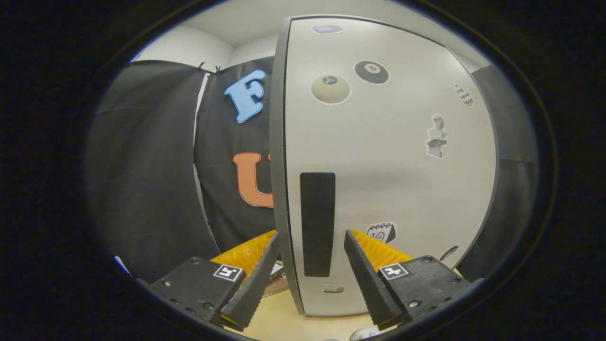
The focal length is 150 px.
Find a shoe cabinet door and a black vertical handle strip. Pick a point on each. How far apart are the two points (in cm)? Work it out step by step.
Shoe cabinet door: at (393, 180), depth ≈ 15.4 cm
Black vertical handle strip: at (317, 222), depth ≈ 19.3 cm
Gap across the image ≈ 10.7 cm
Depth gap = 19.3 − 15.4 = 3.9 cm
Distance = √(gap across the image² + depth gap²) = √(10.7² + 3.9²) = 11.4 cm
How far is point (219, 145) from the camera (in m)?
0.802
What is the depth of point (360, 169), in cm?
17.7
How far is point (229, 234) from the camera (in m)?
0.858
